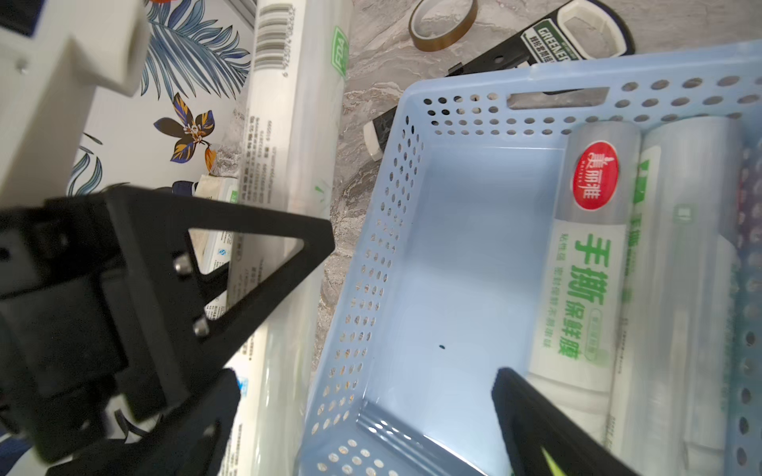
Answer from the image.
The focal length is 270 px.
### left or right to line up w/ the basket at <437, 306>? Return JSON.
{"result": "right"}

### The basket at <437, 306> — depth? Measure in m. Return JSON.
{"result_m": 0.273}

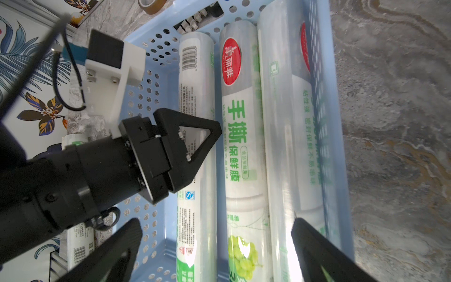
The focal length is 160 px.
### left or right to line up w/ the basket at <157, 36>? Return JSON.
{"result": "left"}

### The basket at <157, 36> — depth? Measure in m. Return JSON.
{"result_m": 0.222}

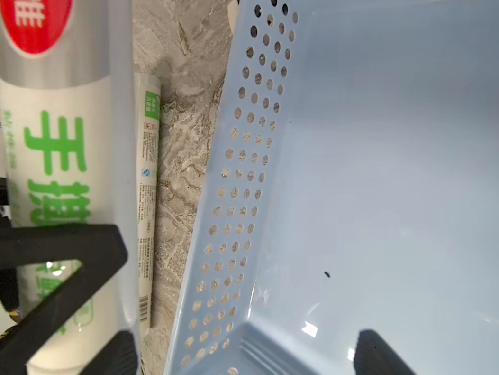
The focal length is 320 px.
### left or right to line up w/ the basket at <459, 189>? Return JSON.
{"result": "right"}

### The basket at <459, 189> — depth? Measure in m. Return JSON.
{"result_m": 0.204}

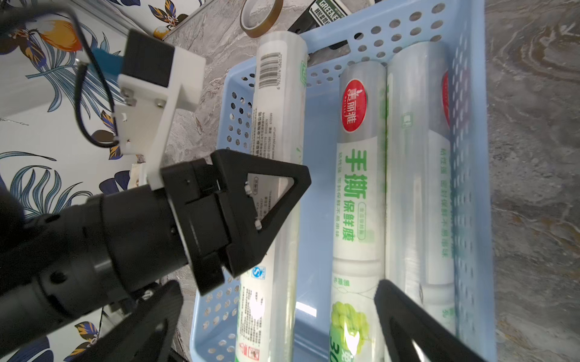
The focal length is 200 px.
### left or right to line up w/ the basket at <448, 21>? Return JSON.
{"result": "right"}

### The basket at <448, 21> — depth? Measure in m. Return JSON.
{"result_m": 0.168}

